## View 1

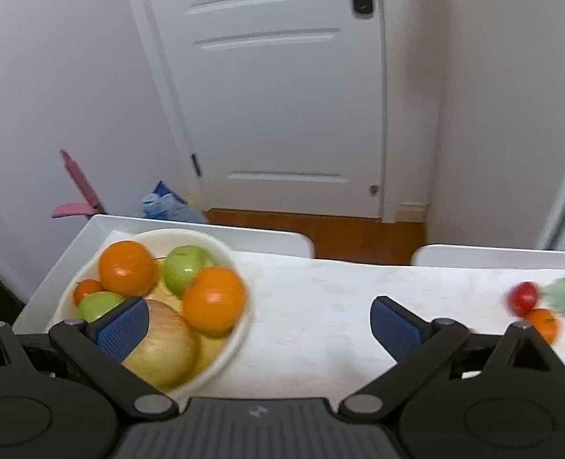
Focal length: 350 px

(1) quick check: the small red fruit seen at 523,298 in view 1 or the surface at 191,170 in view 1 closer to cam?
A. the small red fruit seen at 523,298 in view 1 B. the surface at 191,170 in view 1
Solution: A. the small red fruit seen at 523,298 in view 1
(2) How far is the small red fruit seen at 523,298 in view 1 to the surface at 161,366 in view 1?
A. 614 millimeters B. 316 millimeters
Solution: B. 316 millimeters
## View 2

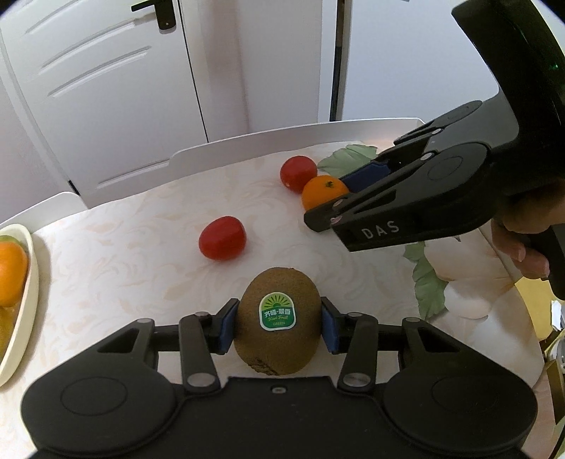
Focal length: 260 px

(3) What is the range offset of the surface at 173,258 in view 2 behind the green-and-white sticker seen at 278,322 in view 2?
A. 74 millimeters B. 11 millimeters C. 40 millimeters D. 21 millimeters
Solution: A. 74 millimeters
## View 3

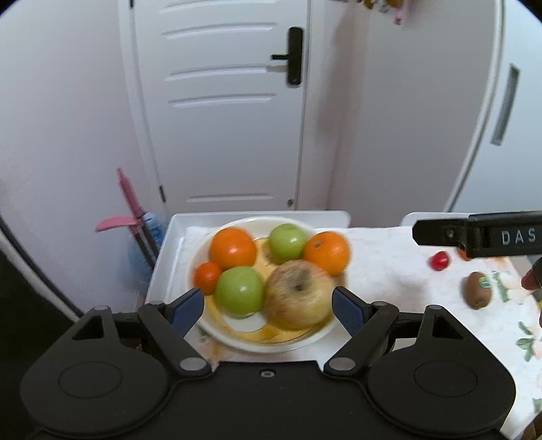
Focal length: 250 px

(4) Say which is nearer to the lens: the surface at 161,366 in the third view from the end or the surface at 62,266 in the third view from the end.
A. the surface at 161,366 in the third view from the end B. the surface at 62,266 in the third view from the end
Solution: A. the surface at 161,366 in the third view from the end
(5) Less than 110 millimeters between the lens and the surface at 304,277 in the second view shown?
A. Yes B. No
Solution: B. No
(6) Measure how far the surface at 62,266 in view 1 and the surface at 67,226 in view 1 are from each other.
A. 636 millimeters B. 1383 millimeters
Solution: A. 636 millimeters
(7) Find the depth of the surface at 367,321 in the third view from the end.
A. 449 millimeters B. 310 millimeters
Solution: B. 310 millimeters
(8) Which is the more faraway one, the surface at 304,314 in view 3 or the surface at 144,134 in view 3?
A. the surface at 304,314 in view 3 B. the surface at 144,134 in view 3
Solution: B. the surface at 144,134 in view 3
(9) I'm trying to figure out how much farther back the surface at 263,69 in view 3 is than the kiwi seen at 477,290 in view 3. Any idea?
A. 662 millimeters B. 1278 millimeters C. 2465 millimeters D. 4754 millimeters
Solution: A. 662 millimeters
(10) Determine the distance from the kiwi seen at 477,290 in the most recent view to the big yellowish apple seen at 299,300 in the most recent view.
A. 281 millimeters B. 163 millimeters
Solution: A. 281 millimeters
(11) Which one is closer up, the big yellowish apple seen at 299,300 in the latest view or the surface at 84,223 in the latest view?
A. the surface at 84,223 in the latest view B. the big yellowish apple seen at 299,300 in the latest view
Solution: B. the big yellowish apple seen at 299,300 in the latest view
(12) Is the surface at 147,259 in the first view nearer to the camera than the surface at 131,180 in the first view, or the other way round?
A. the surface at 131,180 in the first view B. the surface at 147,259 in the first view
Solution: B. the surface at 147,259 in the first view
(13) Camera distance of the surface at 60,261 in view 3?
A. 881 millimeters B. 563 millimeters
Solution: B. 563 millimeters
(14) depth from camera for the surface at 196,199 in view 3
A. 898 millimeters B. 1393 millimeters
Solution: B. 1393 millimeters
